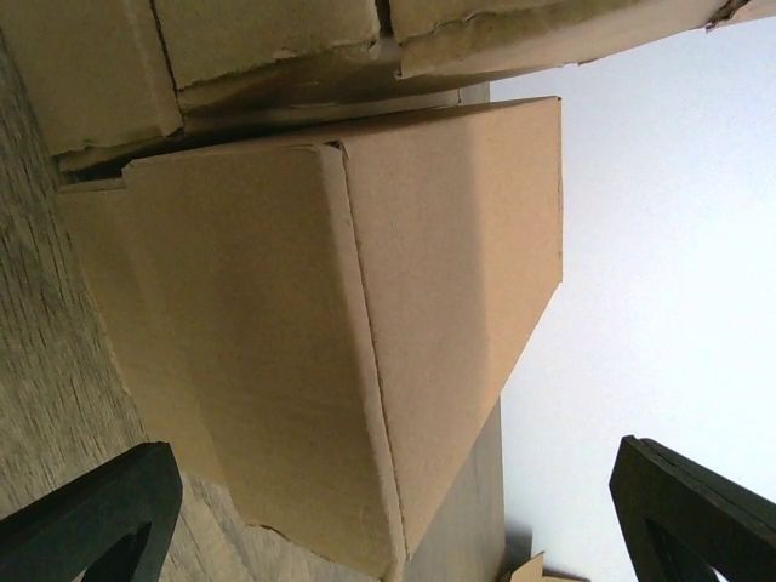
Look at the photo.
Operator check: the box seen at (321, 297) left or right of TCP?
left

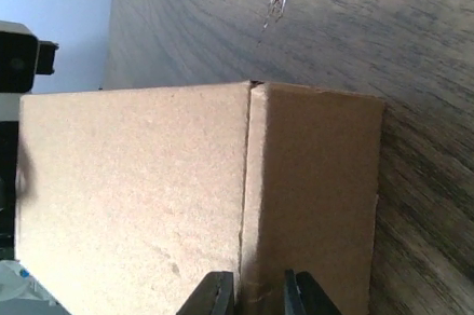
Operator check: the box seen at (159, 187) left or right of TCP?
left

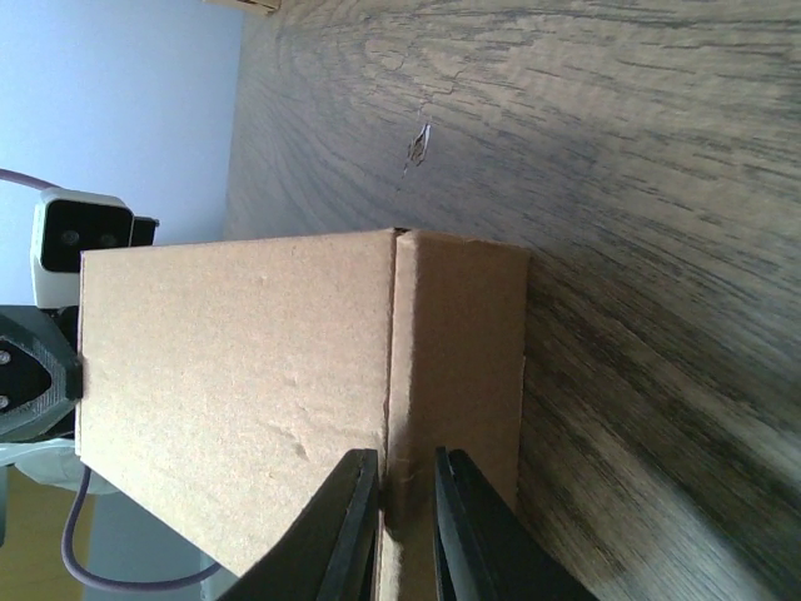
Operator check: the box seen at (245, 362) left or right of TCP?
left

